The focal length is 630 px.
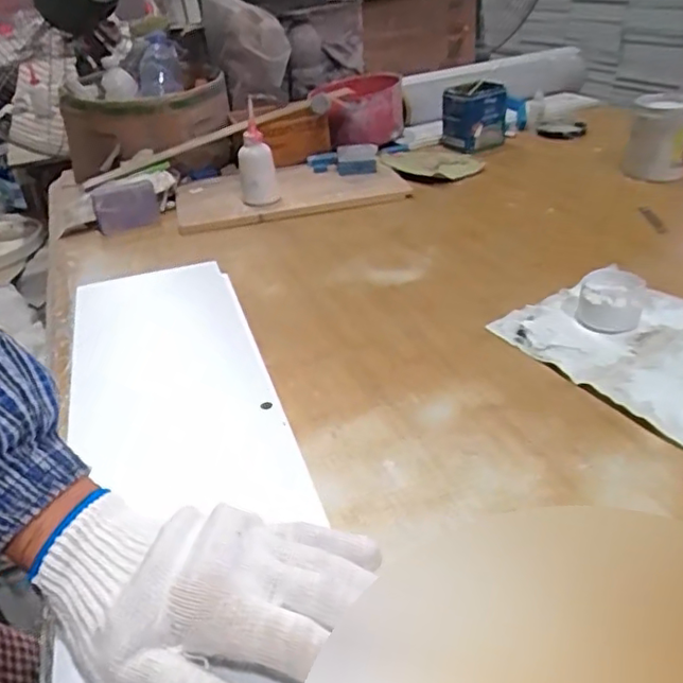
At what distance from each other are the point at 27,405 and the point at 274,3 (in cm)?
142.0

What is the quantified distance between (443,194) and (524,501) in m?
0.730

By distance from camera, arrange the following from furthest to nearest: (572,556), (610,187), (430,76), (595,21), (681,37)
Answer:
(595,21)
(681,37)
(430,76)
(610,187)
(572,556)

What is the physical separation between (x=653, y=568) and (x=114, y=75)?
1.279 metres

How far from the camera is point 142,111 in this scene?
120.2 cm

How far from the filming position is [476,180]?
1.131 metres

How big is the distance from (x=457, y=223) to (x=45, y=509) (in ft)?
2.652

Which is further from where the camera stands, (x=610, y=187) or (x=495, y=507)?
(x=610, y=187)

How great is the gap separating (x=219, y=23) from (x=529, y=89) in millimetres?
705

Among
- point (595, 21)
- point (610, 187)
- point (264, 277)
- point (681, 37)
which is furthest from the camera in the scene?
point (595, 21)

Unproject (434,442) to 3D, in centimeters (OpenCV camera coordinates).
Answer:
(8.2, 8.9, 55.8)

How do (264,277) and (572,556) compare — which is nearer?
(572,556)

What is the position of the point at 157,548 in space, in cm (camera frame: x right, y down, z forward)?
(-8.1, 9.2, 28.0)

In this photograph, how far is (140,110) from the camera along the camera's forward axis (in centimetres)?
120.4

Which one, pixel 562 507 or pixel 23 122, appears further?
pixel 23 122

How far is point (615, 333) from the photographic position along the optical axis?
0.671 m

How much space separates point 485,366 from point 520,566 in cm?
24.7

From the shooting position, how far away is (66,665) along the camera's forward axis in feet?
0.963

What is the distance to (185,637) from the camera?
265 millimetres

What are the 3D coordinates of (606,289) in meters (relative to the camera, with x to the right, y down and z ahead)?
(0.284, -0.056, 0.682)

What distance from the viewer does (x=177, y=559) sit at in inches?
10.92

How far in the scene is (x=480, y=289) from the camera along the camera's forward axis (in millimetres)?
791

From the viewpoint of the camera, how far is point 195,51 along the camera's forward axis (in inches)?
55.29
